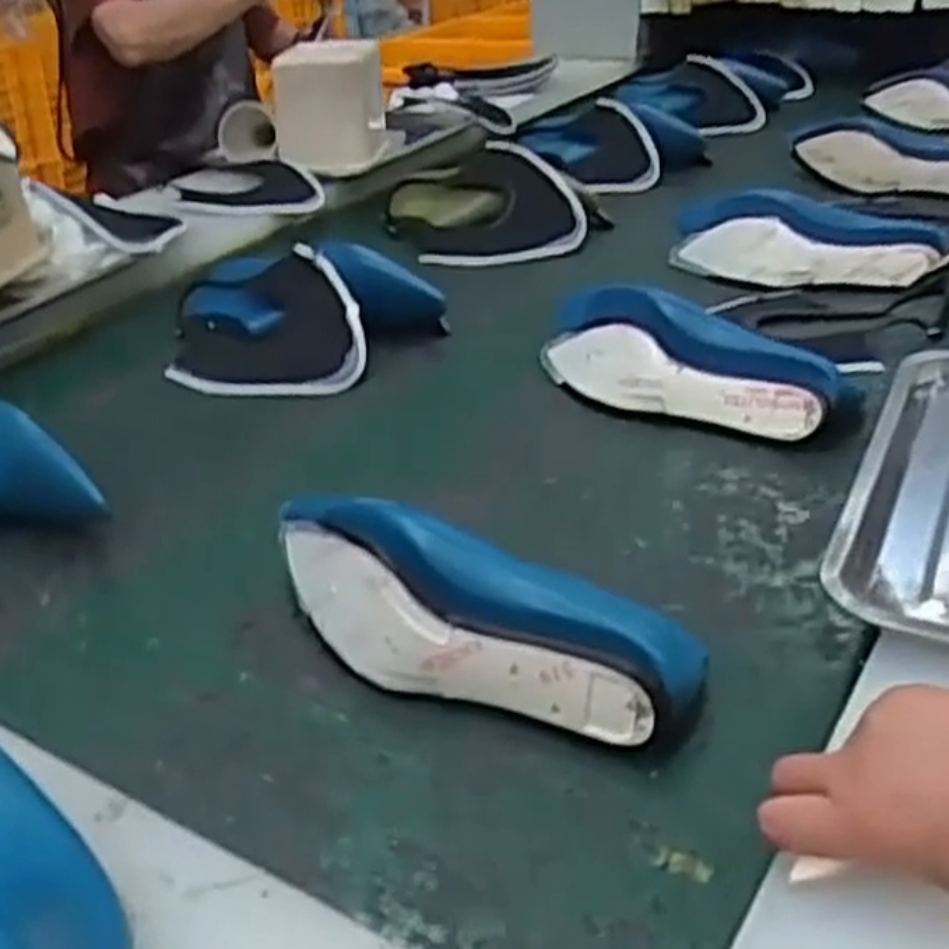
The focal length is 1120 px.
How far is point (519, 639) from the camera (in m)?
0.625
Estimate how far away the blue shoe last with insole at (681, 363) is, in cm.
97.7
